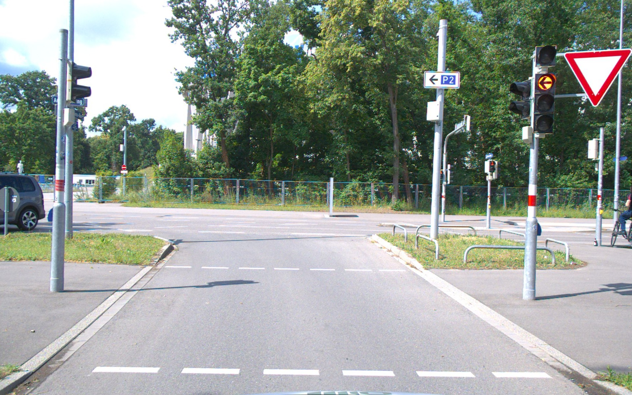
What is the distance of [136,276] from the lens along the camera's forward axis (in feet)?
29.7

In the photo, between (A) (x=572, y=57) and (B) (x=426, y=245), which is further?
(B) (x=426, y=245)

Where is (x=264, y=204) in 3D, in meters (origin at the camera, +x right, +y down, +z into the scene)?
(-4.44, 0.75, 41.30)

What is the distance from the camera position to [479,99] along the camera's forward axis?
5407 centimetres

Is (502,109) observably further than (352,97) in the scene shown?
Yes

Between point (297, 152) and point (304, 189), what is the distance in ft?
13.7

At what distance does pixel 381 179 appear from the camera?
42.6 m

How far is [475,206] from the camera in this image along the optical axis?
39633mm

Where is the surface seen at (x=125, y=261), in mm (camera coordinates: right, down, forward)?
(-3814, 1253, 10344)

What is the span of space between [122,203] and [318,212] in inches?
640

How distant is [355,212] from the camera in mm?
37314

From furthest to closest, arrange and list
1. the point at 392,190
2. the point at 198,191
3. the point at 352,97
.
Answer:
the point at 198,191, the point at 392,190, the point at 352,97

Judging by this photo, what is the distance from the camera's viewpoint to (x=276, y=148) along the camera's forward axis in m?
46.6

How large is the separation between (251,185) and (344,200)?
798cm

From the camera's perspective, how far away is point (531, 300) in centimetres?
751

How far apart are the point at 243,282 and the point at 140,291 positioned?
5.54 feet

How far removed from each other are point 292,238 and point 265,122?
100 feet

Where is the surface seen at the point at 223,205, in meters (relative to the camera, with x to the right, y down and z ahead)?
(-7.27, 0.83, 39.41)

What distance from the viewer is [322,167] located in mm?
45133

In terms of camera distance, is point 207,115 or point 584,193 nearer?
point 207,115

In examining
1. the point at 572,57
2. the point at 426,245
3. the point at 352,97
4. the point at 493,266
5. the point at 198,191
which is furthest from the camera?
the point at 198,191

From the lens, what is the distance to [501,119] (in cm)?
4404

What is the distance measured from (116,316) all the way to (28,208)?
11.7 meters
